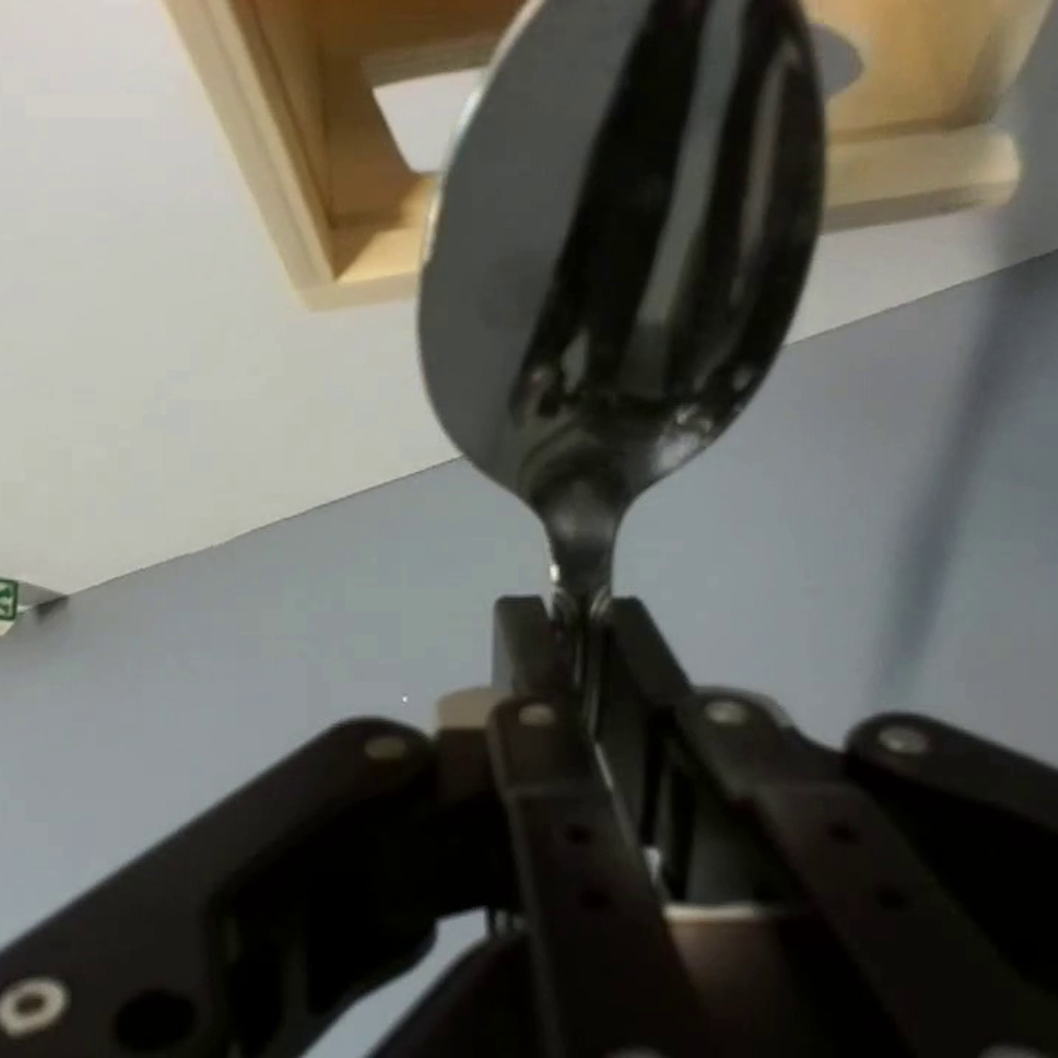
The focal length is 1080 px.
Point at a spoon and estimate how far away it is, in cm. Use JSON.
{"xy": [629, 200], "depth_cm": 13.7}
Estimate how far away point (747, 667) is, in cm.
49.5
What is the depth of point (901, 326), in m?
0.48
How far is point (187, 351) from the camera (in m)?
0.48
